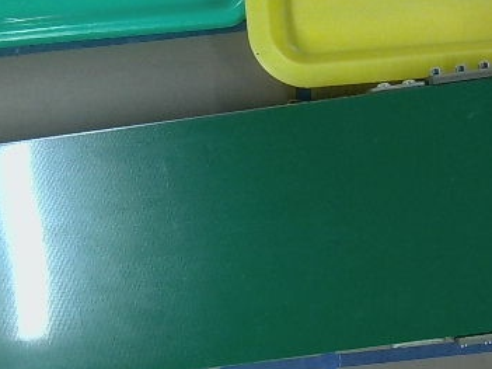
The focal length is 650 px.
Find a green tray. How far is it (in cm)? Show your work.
Location: (398, 216)
Edges: (195, 118), (227, 363)
Span in the image = √((227 - 195)² + (363 - 118)²) = 247 px
True span ≈ 14.8 cm
Distance = focal length · true span / span in the image = 650 · 14.8 / 247 = 38.9 cm
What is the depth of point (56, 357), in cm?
39.8
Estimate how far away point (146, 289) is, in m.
0.392
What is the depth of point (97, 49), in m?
0.437
